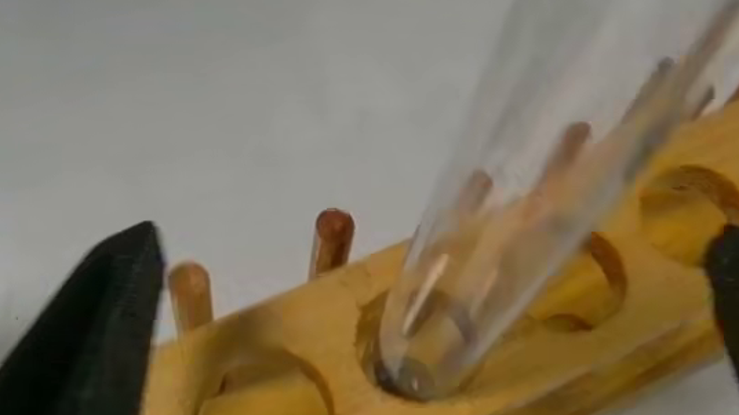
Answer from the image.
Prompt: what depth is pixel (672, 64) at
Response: about 2.7 inches

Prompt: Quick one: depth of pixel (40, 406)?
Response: about 3.3 inches

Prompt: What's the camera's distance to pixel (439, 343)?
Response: about 4.9 inches

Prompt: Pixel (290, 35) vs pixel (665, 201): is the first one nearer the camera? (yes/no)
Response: no

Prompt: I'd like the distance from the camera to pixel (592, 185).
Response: about 3.3 inches

